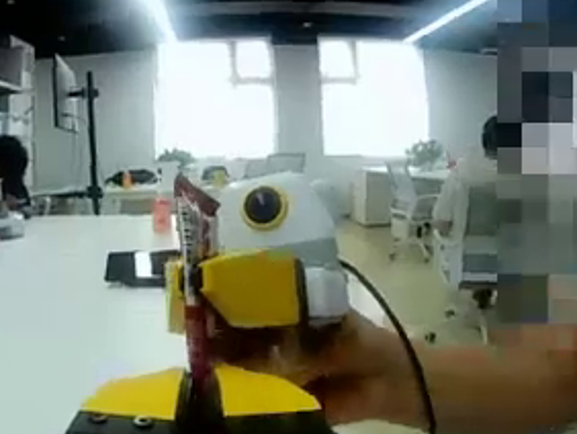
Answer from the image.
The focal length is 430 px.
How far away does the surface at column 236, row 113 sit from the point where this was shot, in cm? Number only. 500.8
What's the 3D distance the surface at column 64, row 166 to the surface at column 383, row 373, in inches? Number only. 201.2
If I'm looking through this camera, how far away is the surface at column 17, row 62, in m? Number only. 3.724
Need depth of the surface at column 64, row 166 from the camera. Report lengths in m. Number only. 4.562
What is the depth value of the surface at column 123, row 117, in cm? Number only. 477.0
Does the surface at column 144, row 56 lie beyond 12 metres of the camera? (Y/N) N
